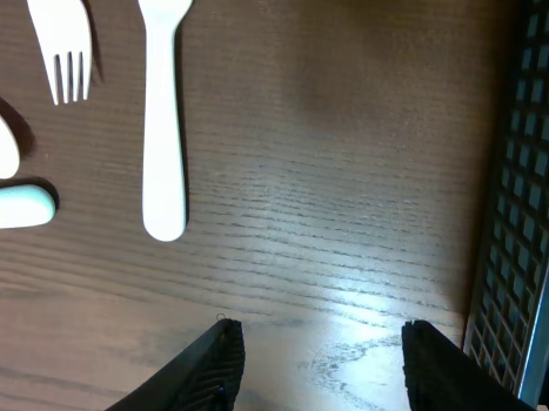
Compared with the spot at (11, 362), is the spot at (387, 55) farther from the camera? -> no
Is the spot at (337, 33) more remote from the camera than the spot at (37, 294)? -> no
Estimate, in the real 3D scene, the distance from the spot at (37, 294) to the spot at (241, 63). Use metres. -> 0.182
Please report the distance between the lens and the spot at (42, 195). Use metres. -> 0.213
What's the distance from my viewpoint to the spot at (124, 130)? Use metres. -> 0.201
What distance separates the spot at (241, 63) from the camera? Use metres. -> 0.182
